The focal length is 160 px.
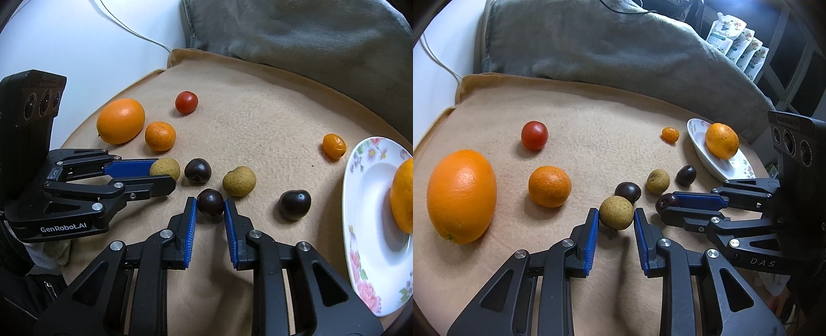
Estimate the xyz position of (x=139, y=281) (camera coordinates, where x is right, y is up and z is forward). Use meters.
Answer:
(-0.026, -0.044, 0.048)

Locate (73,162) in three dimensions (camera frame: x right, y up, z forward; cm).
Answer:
(-12.4, 0.3, 11.6)

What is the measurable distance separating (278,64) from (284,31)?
6.1cm

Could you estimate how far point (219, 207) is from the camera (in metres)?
0.117

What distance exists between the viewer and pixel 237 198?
0.136 metres

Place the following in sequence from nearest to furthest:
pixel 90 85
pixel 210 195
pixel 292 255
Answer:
pixel 292 255, pixel 210 195, pixel 90 85

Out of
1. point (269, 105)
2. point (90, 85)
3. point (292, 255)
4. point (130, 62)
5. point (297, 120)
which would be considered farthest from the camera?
point (130, 62)

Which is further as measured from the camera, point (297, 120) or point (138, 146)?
point (138, 146)

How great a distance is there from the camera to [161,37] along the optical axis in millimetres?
280

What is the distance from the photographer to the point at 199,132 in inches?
7.55

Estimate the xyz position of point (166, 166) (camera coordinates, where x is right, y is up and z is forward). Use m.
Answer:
(-0.035, 0.001, 0.142)

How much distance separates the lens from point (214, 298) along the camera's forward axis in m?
0.092

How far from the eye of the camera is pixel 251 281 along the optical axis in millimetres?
95

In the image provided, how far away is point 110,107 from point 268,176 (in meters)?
0.212

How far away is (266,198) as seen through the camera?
0.425ft

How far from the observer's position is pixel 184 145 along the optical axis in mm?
185

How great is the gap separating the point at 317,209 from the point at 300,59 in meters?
0.198

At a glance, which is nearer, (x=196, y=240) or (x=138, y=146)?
(x=196, y=240)

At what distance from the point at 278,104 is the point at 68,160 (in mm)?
253

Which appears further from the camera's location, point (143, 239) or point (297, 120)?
point (297, 120)

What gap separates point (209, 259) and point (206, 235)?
2.0 centimetres

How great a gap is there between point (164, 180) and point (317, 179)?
0.446 feet

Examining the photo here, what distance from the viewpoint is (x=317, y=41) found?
0.401 ft
